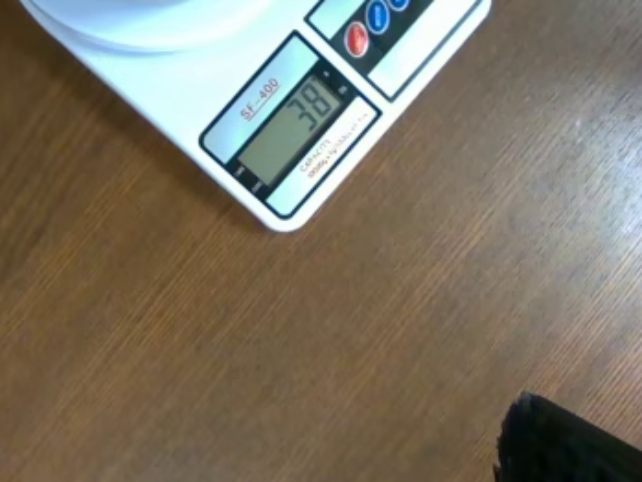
**please estimate depth for the spot at pixel (600, 245)**
roughly 315 millimeters

**How far is the spot at pixel (267, 34) from where the picture was taken?**
roughly 263 millimeters

**Which one's further back, the spot at pixel (574, 379) or the spot at pixel (37, 85)?**
the spot at pixel (574, 379)

**Find the distance between the spot at pixel (267, 34) and the spot at pixel (78, 383).**
roughly 187 millimeters

**Determine whether the spot at pixel (78, 383) is positioned at a distance of less than 520 millimeters from the camera. (Y/N)**
Y

